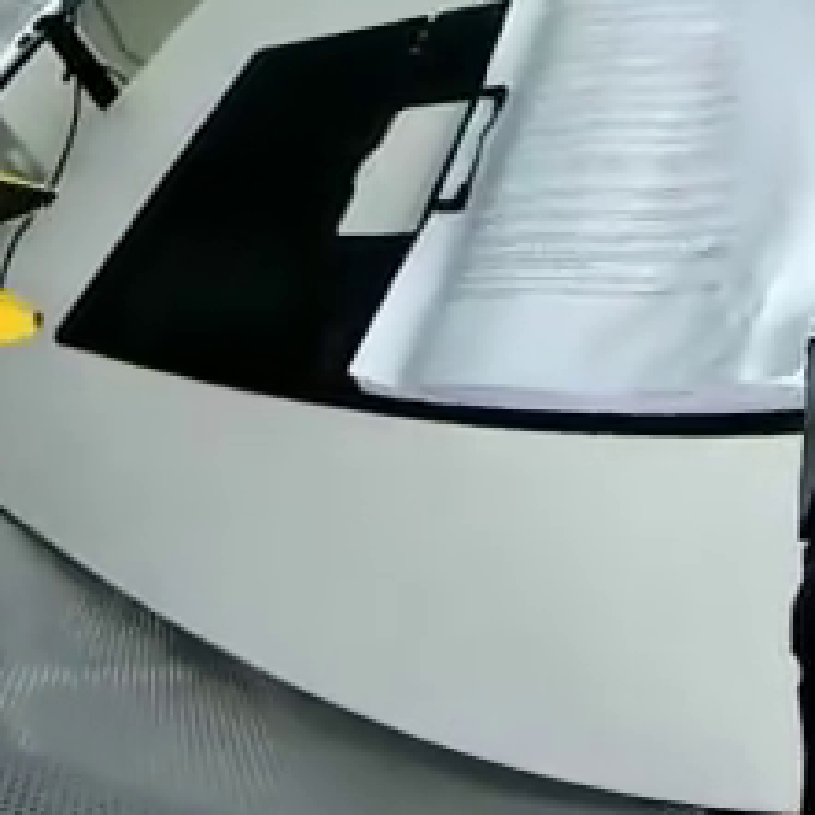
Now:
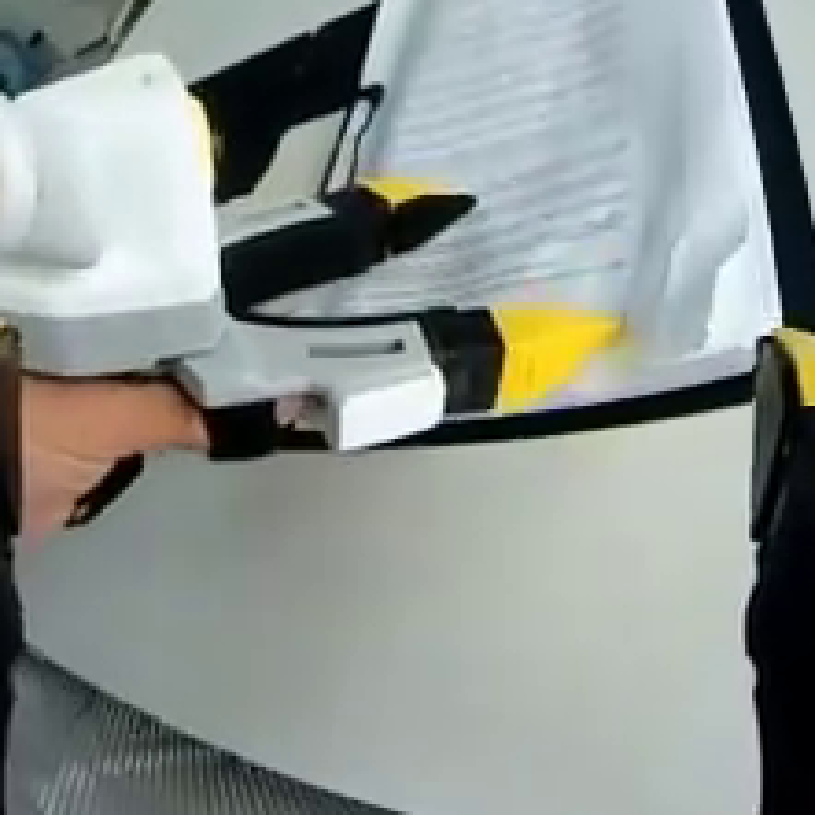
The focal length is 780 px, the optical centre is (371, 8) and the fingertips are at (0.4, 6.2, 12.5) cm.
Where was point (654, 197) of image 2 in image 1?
[755, 240]
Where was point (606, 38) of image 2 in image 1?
[726, 85]
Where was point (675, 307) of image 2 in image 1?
[764, 341]
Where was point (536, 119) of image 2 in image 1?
[654, 144]
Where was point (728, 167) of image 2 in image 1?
out of view
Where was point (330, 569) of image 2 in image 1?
[378, 513]
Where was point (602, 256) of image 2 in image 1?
[701, 280]
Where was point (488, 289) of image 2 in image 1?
[589, 291]
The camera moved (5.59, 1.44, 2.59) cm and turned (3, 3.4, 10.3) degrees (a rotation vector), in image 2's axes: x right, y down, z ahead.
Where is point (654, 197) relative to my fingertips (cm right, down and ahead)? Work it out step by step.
In image 1: (755, 240)
Lens distortion: too large to triangulate
Estimated depth ~ 25.9 cm
Right of the camera ~ 10.1 cm
Down from the camera ~ 6.7 cm
Offset = (right, down, depth) - fingertips = (10.1, 6.7, 25.9) - (0.4, 6.2, 12.5) = (9.7, 0.5, 13.4) cm
Between the fingers? no
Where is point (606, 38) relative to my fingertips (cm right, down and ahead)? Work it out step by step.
In image 1: (726, 85)
Lens distortion: too large to triangulate
Estimated depth ~ 34.9 cm
Right of the camera ~ 10.9 cm
Down from the camera ~ 1.4 cm
Offset = (right, down, depth) - fingertips = (10.9, 1.4, 34.9) - (0.4, 6.2, 12.5) = (10.5, -4.8, 22.4) cm
Between the fingers? no
